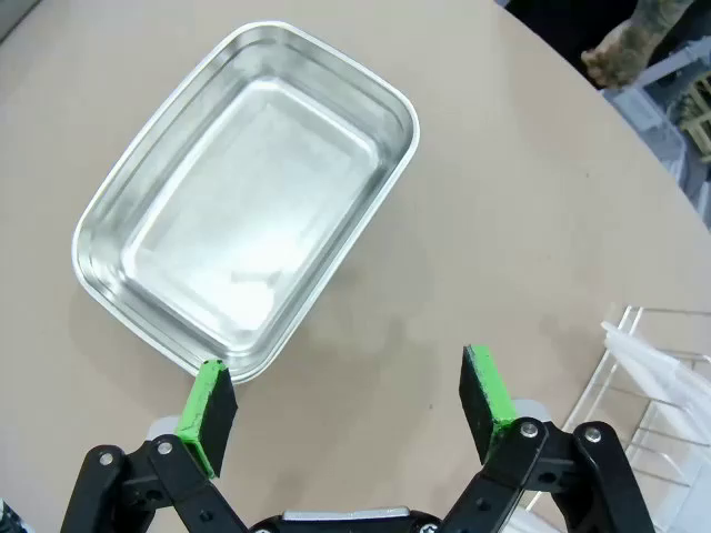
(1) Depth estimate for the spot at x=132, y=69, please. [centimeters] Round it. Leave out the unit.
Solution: 24
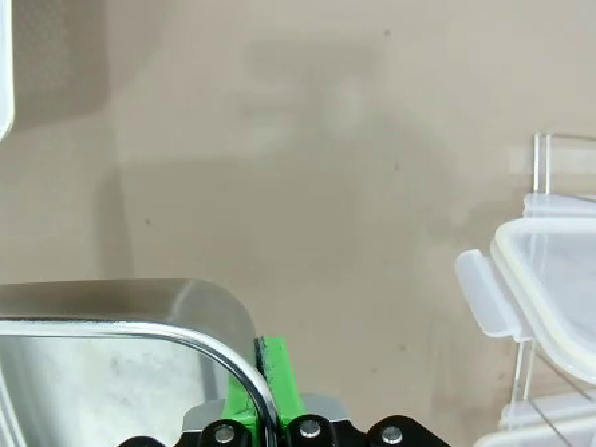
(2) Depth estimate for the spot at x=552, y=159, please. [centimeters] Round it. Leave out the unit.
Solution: 30
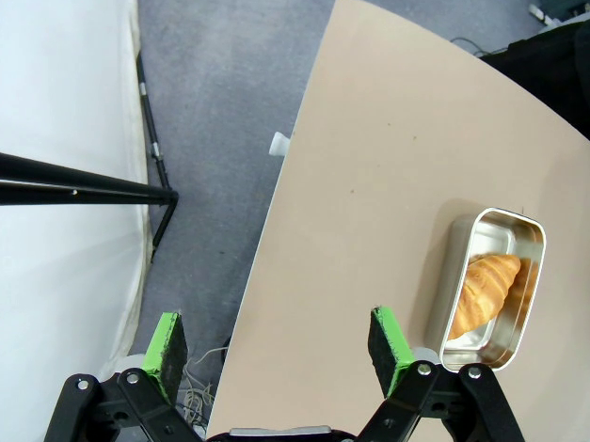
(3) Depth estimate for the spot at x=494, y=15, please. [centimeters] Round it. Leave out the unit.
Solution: 131
